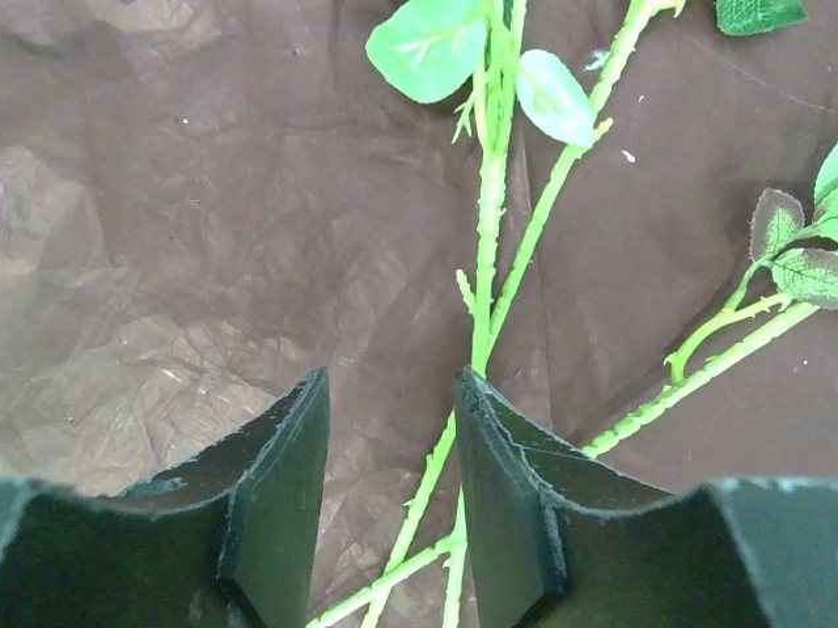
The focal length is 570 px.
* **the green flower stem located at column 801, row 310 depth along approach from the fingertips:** 4.0 cm
